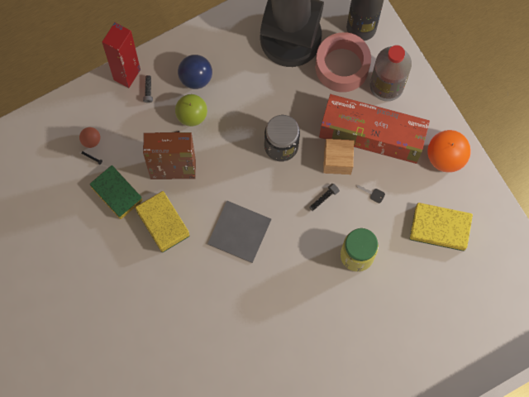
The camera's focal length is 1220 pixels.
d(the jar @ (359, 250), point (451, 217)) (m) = 0.2
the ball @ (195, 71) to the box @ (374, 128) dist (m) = 0.4
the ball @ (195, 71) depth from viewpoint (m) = 2.3
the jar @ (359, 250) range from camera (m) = 2.2
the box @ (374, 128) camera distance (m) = 2.3
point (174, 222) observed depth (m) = 2.3
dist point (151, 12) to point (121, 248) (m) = 1.3
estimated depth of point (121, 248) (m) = 2.3
